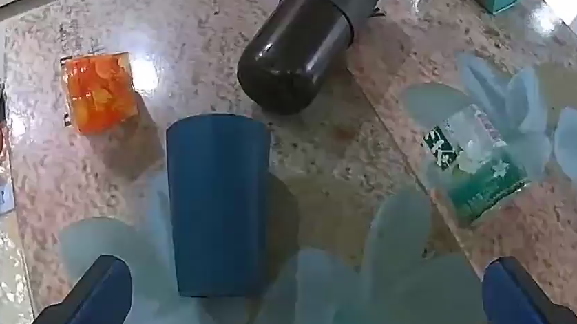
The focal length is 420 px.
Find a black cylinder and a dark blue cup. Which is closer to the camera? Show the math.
Black cylinder: pixel (286, 62), depth ≈ 31.3 cm
Dark blue cup: pixel (217, 155), depth ≈ 26.5 cm
Comparison: 26.5 < 31.3
Closer to the camera: dark blue cup
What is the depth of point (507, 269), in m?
0.097
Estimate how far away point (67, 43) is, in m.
0.382
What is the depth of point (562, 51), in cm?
44.9
